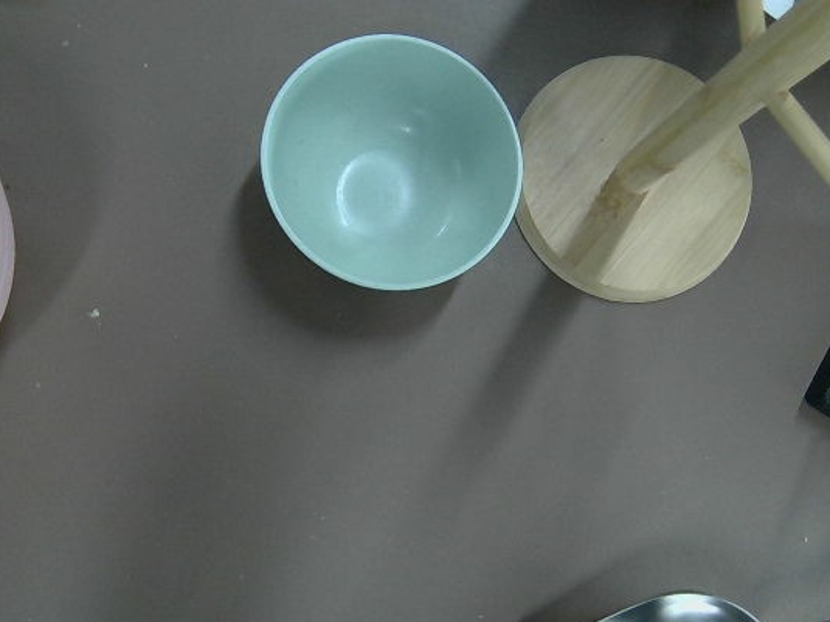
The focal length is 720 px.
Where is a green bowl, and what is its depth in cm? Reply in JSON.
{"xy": [393, 154], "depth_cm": 41.1}
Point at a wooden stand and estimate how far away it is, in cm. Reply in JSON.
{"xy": [633, 205], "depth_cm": 42.5}
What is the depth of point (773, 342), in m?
0.438
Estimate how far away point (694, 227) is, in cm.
42.8
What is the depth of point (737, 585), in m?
0.423
